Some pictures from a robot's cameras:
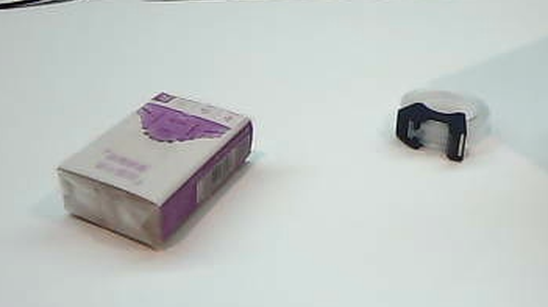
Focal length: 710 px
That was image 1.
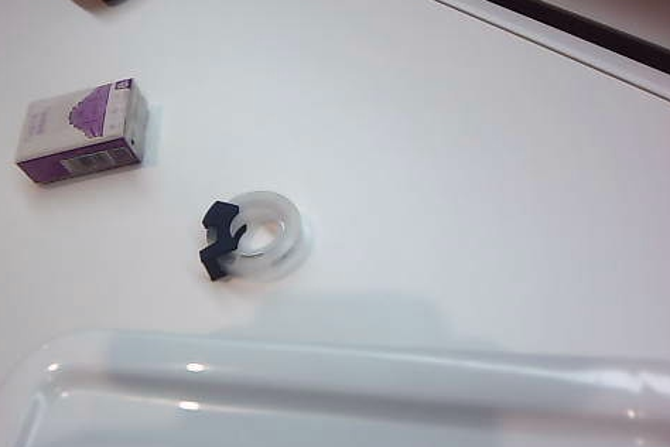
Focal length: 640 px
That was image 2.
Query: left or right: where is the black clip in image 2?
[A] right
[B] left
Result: B
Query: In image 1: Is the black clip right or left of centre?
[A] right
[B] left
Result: A
